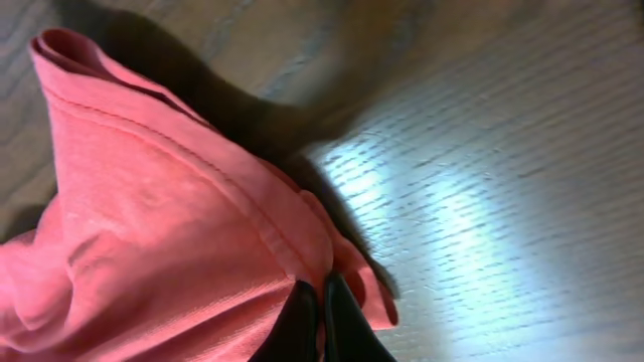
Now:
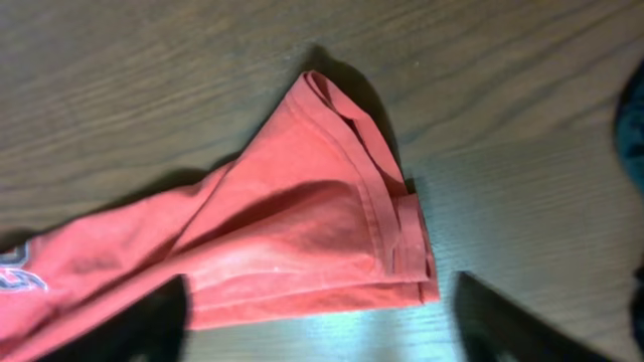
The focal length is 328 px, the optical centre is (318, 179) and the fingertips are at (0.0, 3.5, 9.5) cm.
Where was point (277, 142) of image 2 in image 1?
[75, 154]
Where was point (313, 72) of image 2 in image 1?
[49, 32]
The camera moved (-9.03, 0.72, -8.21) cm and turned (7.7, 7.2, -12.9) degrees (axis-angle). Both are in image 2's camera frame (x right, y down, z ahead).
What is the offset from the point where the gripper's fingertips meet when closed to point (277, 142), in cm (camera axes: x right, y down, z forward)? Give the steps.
Match in image 1: (75, 154)
Lens distortion: small
With the camera's turn undone = (75, 154) rotated by (-7.7, -7.2, 12.9) degrees = (17, 134)
Parallax in x = 17 - 277 = -260 px
Pixels from centre = 17 - 318 = -301 px
Depth = (focal length * move right - pixels from centre * move ahead) / parallax = (328 * (-9.03) - (-301) * (-8.21)) / (-260) = (-2961.84 - 2471.21) / (-260) = -5433.05 / (-260) = 20.9 cm
Right of the camera = (x - centre x) * depth / focal length = (277 - 318) * 20.9 / 328 = -2.6 cm
Down from the camera = (y - centre y) * depth / focal length = (142 - 179) * 20.9 / 328 = -2.4 cm
Offset = (right, down, depth) - fingertips = (-2.6, -2.4, 20.9) - (0.0, 3.5, 9.5) = (-2.6, -5.9, 11.4) cm
Between the fingers? no
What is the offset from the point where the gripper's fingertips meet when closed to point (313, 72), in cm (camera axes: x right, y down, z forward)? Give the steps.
Match in image 1: (49, 32)
Lens distortion: small
With the camera's turn undone = (49, 32) rotated by (-7.7, -7.2, 12.9) degrees = (32, 7)
Parallax in x = 32 - 313 = -281 px
Pixels from centre = 32 - 318 = -286 px
Depth = (focal length * move right - pixels from centre * move ahead) / parallax = (328 * (-9.03) - (-286) * (-8.21)) / (-281) = (-2961.84 - 2348.06) / (-281) = -5309.9 / (-281) = 18.9 cm
Right of the camera = (x - centre x) * depth / focal length = (313 - 318) * 18.9 / 328 = -0.3 cm
Down from the camera = (y - centre y) * depth / focal length = (72 - 179) * 18.9 / 328 = -6.2 cm
Offset = (right, down, depth) - fingertips = (-0.3, -6.2, 18.9) - (0.0, 3.5, 9.5) = (-0.3, -9.7, 9.4) cm
Between the fingers? no
